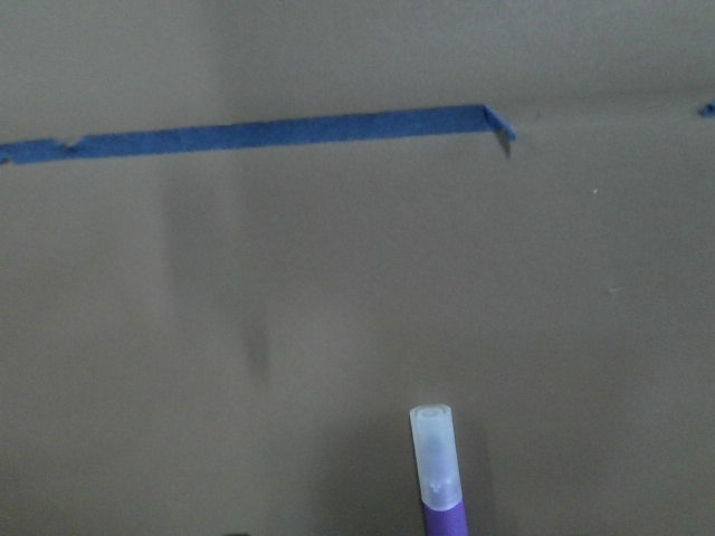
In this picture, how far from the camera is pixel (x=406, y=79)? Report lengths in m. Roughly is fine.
0.19 metres
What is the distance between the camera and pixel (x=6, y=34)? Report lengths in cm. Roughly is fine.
22 centimetres
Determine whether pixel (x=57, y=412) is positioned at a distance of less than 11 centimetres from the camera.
No
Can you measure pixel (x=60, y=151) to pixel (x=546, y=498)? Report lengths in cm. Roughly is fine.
25 centimetres
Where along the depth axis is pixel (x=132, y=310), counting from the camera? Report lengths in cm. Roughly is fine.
23 centimetres
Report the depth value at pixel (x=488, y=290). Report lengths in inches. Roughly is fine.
8 inches
